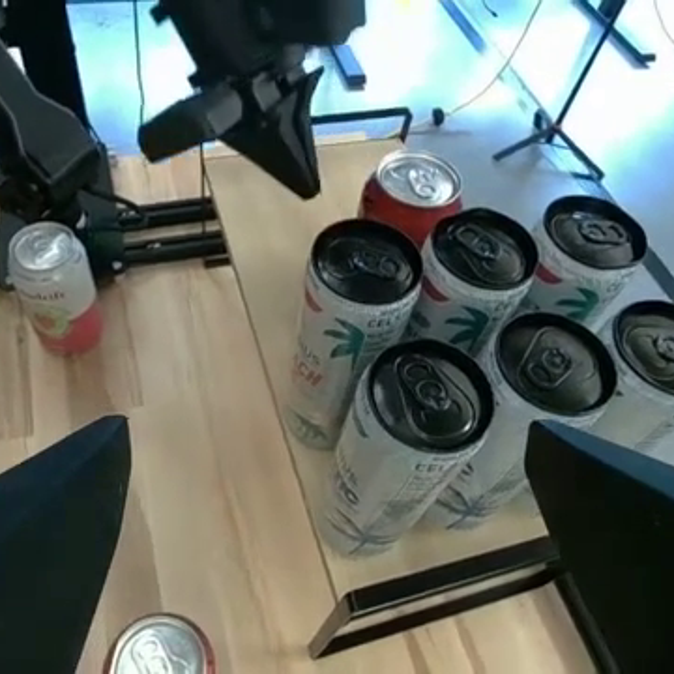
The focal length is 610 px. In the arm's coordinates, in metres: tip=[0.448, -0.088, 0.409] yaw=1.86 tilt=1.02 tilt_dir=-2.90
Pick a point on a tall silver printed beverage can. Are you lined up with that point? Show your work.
Tall silver printed beverage can: pixel (418, 420)
Where the gripper would land if lowered vertically: below the picture
Gap right in the picture ≈ 0.050 m
Gap up in the picture ≈ 0.071 m
Picture right, in the arm's axes = (cos(yaw), sin(yaw)) = (cos(1.86), sin(1.86)) = (-0.285, 0.958)
Picture up, in the arm's axes = (-sin(yaw), cos(yaw)) = (-0.958, -0.285)
Move = gap right × picture right + gap up × picture up = 0.050 × (-0.285, 0.958) + 0.071 × (-0.958, -0.285) = (-0.082, 0.028) m
New position = tip + move = (0.448, -0.088) + (-0.082, 0.028) = (0.366, -0.060) m
Length of the move = √((-0.082)² + 0.028²) = 0.087 m
Lined up (within 0.02 m)? 0.087 ≥ 0.02, so no
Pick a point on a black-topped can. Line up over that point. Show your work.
Black-topped can: pixel (669, 347)
Where the gripper would land if lowered vertically: below the picture
Gap right in the picture ≈ 0.173 m
Gap up in the picture ≈ 0.113 m
Picture right, in the arm's axes = (cos(yaw), sin(yaw)) = (cos(1.86), sin(1.86)) = (-0.285, 0.958)
Picture up, in the arm's axes = (-sin(yaw), cos(yaw)) = (-0.958, -0.285)
Move = gap right × picture right + gap up × picture up = 0.173 × (-0.285, 0.958) + 0.113 × (-0.958, -0.285) = (-0.158, 0.134) m
New position = tip + move = (0.448, -0.088) + (-0.158, 0.134) = (0.290, 0.046) m
Length of the move = √((-0.158)² + 0.134²) = 0.207 m
Lined up to begin with (within 0.02 m)? 0.207 ≥ 0.02, so no
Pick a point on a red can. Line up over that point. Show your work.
Red can: pixel (414, 184)
Where the gripper would land if lowered vertically: below the picture
Gap right in the picture ≈ 0.080 m
Gap up in the picture ≈ 0.258 m
Picture right, in the arm's axes = (cos(yaw), sin(yaw)) = (cos(1.86), sin(1.86)) = (-0.285, 0.958)
Picture up, in the arm's axes = (-sin(yaw), cos(yaw)) = (-0.958, -0.285)
Move = gap right × picture right + gap up × picture up = 0.080 × (-0.285, 0.958) + 0.258 × (-0.958, -0.285) = (-0.270, 0.003) m
New position = tip + move = (0.448, -0.088) + (-0.270, 0.003) = (0.178, -0.085) m
Length of the move = √((-0.270)² + 0.003²) = 0.270 m
Lined up to begin with (within 0.02 m)? 0.270 ≥ 0.02, so no
